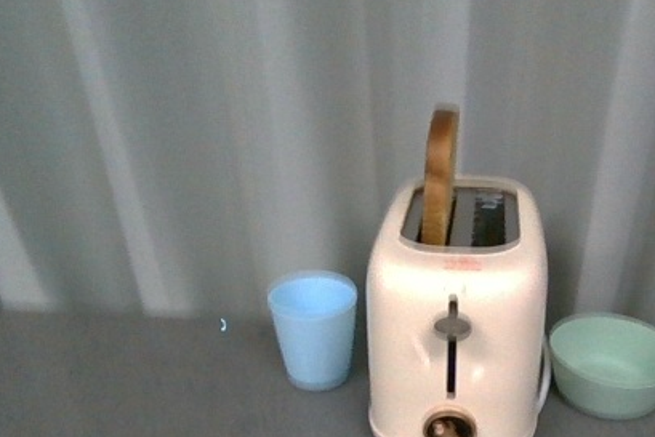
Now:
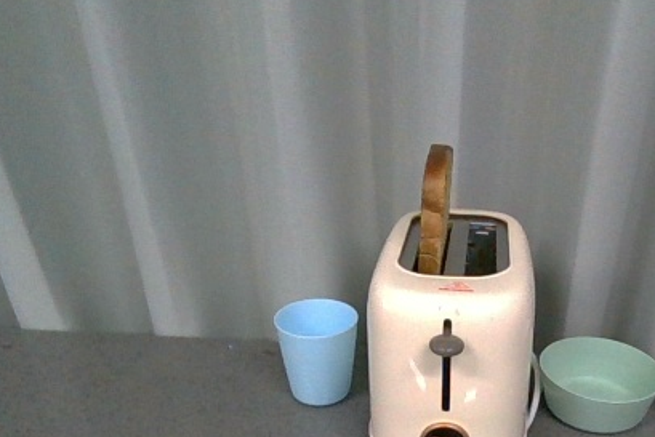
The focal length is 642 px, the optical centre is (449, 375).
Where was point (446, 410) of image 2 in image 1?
[451, 395]
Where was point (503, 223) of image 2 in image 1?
[512, 194]
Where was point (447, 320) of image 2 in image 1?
[453, 300]
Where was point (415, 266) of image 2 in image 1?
[418, 238]
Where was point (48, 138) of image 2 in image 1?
[24, 104]
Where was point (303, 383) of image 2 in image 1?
[299, 366]
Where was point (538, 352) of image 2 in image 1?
[549, 333]
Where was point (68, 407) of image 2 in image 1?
[51, 392]
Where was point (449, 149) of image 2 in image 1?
[454, 114]
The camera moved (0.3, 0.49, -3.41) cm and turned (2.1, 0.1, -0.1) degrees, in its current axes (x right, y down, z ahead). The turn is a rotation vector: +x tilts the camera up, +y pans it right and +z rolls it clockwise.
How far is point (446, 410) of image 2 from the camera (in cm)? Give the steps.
In image 1: (451, 395)
Lens distortion: small
Corrected for the turn = (451, 395) rotated by (-2.1, -0.1, 0.1) degrees = (450, 419)
Disparity in y = 419 − 410 = 9 px, too small to triangulate
Depth ≈ 49.4 cm
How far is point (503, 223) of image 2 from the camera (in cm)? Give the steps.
In image 1: (512, 194)
Lens distortion: small
Corrected for the turn = (512, 194) rotated by (-2.1, -0.1, 0.1) degrees = (511, 219)
Disparity in x = 511 − 503 = 8 px, too small to triangulate
Depth ≈ 63.5 cm
